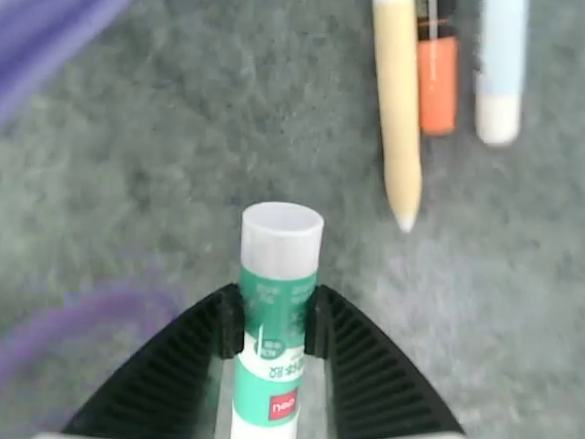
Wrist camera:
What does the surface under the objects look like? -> It is grey with a mottled, cloudy pattern of lighter and darker patches.
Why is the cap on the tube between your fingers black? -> It isn't black; it's white.
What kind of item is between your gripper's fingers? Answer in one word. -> Glue
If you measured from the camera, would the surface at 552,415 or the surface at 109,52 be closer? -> surface at 109,52
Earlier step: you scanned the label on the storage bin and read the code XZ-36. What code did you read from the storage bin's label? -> The code I read from the storage bin's label was XZ-36.
